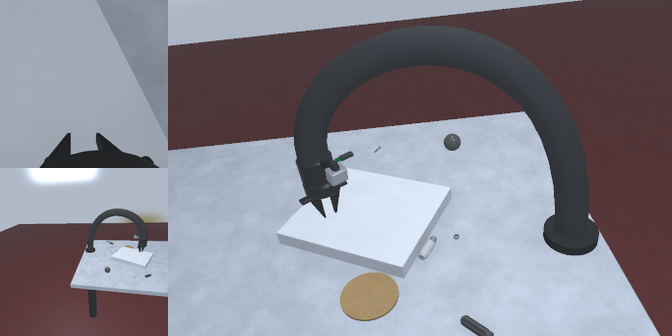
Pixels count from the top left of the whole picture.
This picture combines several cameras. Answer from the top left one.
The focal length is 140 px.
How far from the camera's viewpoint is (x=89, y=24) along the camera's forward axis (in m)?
0.109

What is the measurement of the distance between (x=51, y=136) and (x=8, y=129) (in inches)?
1.47

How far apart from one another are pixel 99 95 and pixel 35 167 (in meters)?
0.087

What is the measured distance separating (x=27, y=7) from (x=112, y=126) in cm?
12.1

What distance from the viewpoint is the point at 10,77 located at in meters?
0.108

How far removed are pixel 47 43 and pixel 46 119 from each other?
0.211 feet

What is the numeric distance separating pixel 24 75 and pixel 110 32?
0.078 m

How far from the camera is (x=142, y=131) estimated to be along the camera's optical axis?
12.5cm

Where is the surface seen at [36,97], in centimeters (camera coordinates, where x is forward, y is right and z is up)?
(11.3, -4.0, -1.1)

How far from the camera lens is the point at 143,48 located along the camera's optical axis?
0.472ft

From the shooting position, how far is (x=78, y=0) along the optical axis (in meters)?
0.106

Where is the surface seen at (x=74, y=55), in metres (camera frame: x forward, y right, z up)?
(0.111, -0.008, 0.023)

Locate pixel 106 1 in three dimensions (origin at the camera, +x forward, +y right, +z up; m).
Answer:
(0.134, 0.021, 0.080)

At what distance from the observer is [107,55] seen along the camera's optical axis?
11.4 centimetres

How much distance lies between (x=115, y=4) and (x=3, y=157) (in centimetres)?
17.7

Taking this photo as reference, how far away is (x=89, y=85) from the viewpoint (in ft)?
0.379

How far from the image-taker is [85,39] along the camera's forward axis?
110mm

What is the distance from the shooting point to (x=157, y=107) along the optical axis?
15.3cm
